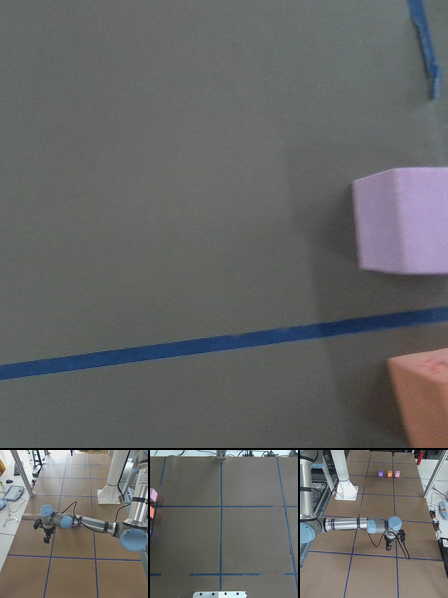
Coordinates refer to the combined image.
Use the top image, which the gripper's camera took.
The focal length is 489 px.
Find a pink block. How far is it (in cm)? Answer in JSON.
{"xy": [408, 219], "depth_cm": 28.5}
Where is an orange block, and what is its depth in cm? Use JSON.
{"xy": [428, 401], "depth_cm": 29.1}
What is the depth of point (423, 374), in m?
0.294
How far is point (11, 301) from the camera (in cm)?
33.7
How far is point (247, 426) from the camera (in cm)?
32.3
